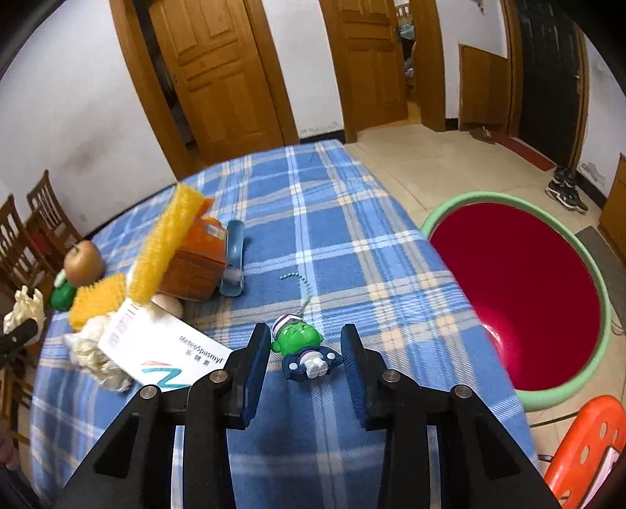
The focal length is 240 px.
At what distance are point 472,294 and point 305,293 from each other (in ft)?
1.061

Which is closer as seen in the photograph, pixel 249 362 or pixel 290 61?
pixel 249 362

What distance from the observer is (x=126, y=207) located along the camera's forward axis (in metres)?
1.605

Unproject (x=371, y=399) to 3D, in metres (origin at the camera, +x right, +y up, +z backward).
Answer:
(0.020, -0.042, -0.067)

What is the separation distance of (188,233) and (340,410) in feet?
0.488

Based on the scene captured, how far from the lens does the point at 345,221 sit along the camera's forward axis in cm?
21.7

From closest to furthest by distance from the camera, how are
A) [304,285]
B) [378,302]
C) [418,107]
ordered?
[378,302]
[304,285]
[418,107]

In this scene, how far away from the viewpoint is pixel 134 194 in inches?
60.85

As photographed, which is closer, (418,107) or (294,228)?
(294,228)

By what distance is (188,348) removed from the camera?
0.123 m

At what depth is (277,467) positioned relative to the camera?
0.098 metres

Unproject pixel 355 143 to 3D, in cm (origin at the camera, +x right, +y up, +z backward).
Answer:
(37.1, 95.9, -166.8)

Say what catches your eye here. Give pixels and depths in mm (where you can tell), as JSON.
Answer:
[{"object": "white card box", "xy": [164, 349], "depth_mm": 118}, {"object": "round bin", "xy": [605, 313]}, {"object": "pale blue clip", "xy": [234, 259], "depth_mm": 197}, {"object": "orange carton", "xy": [200, 259], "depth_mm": 153}]

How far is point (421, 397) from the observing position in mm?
63

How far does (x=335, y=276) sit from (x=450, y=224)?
0.551ft

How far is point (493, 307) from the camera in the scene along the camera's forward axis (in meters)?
0.323

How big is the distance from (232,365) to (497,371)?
0.147 metres

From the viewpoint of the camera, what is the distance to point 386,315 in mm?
148
